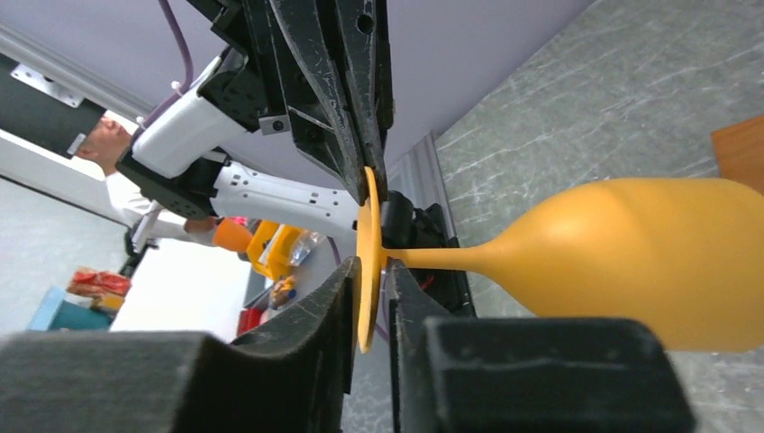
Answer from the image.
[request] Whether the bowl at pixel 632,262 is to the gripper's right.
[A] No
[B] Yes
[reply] B
